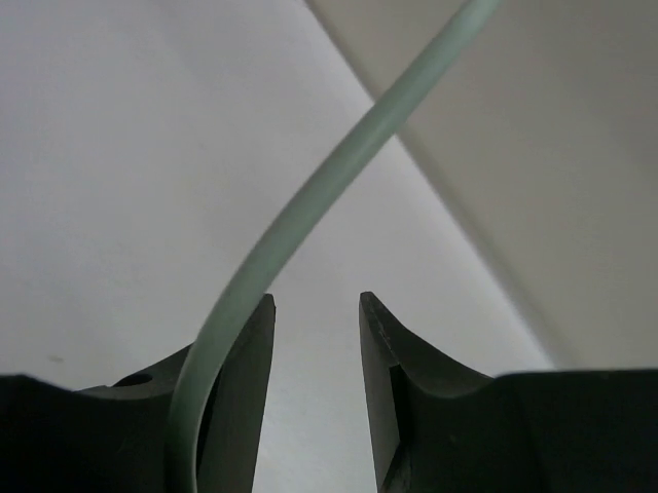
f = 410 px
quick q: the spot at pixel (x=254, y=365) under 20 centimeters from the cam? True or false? true
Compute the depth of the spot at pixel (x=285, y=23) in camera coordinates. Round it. 57 centimeters
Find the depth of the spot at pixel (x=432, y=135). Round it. 56 centimeters
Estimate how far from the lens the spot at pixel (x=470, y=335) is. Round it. 57 centimeters
